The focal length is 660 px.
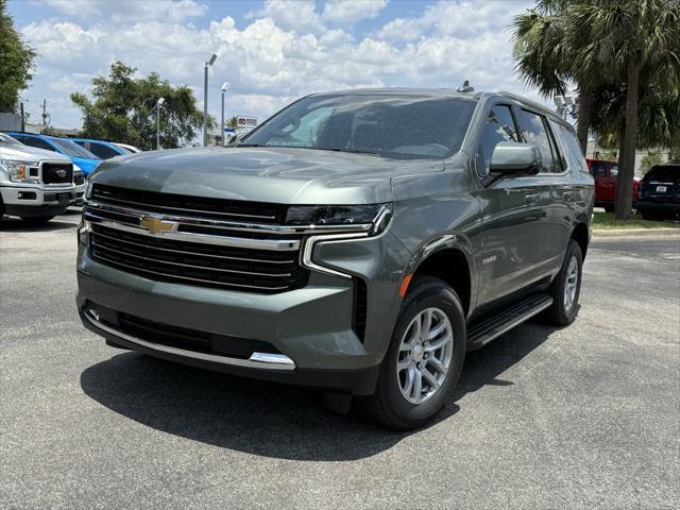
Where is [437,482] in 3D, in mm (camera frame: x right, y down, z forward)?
(445, 1044, 3018)

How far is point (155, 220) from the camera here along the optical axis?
3.19m

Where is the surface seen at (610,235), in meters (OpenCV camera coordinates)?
(6.43, -0.47, 15.67)

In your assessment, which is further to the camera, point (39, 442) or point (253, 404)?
point (253, 404)

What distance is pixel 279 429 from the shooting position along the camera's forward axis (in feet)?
11.4

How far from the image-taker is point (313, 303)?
2961 millimetres

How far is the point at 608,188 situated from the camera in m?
22.8

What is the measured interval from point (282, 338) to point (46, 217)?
9.83 metres

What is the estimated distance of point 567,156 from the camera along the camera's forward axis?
6.05 m

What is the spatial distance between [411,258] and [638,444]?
5.45 feet

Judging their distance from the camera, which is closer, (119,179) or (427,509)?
(427,509)

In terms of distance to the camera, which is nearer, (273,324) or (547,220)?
(273,324)

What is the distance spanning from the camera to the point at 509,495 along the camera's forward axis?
2951 millimetres

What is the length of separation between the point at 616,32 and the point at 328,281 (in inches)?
646

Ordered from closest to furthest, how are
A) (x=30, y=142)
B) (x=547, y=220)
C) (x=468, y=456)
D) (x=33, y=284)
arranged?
(x=468, y=456) → (x=547, y=220) → (x=33, y=284) → (x=30, y=142)

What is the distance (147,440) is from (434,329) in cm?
161

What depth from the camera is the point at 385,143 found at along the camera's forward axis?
13.9 feet

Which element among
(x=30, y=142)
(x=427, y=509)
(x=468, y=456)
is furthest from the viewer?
(x=30, y=142)

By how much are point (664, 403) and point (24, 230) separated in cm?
1028

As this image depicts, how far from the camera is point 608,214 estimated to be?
2231 centimetres

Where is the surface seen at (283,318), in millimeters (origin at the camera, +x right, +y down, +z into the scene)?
(-255, 283, 2953)

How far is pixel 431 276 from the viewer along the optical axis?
12.0ft

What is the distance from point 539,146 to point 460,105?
1.27 metres
